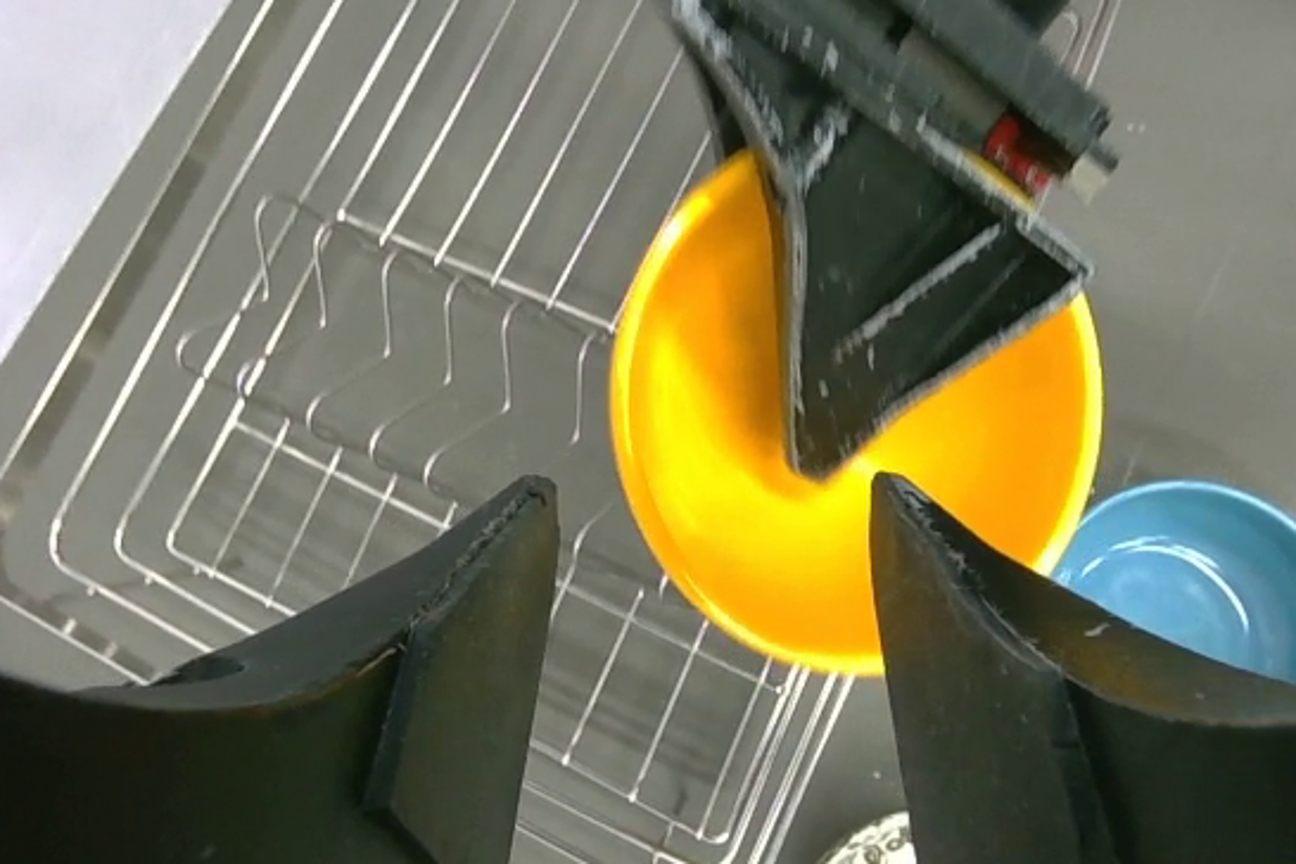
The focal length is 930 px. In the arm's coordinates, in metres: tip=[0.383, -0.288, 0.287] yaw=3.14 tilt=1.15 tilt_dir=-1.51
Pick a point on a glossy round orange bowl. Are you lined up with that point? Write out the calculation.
Glossy round orange bowl: pixel (763, 544)
Going straight down, the gripper lands at: (767, 549)
Error right in the picture ≈ -0.001 m
Error up in the picture ≈ 0.001 m
Picture right, in the arm's axes = (cos(yaw), sin(yaw)) = (cos(3.14), sin(3.14)) = (-1.000, 0.002)
Picture up, in the arm's axes = (-sin(yaw), cos(yaw)) = (-0.002, -1.000)
Move = error right × picture right + error up × picture up = -0.001 × (-1.000, 0.002) + 0.001 × (-0.002, -1.000) = (0.001, -0.001) m
Goal = tip + move = (0.383, -0.288) + (0.001, -0.001) = (0.384, -0.289) m
Distance to move = √(0.001² + (-0.001)²) = 0.001 m
Lined up (within 0.02 m)? 0.001 < 0.02, so yes
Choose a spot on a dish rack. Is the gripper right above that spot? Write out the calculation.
Dish rack: pixel (350, 324)
Going straight down, the gripper lands at: (767, 549)
Error right in the picture ≈ -0.215 m
Error up in the picture ≈ 0.125 m
Picture right, in the arm's axes = (cos(yaw), sin(yaw)) = (cos(3.14), sin(3.14)) = (-1.000, 0.002)
Picture up, in the arm's axes = (-sin(yaw), cos(yaw)) = (-0.002, -1.000)
Move = error right × picture right + error up × picture up = -0.215 × (-1.000, 0.002) + 0.125 × (-0.002, -1.000) = (0.215, -0.125) m
Goal = tip + move = (0.383, -0.288) + (0.215, -0.125) = (0.598, -0.413) m
Distance to move = √(0.215² + (-0.125)²) = 0.249 m
Lined up (within 0.02 m)? 0.249 ≥ 0.02, so no
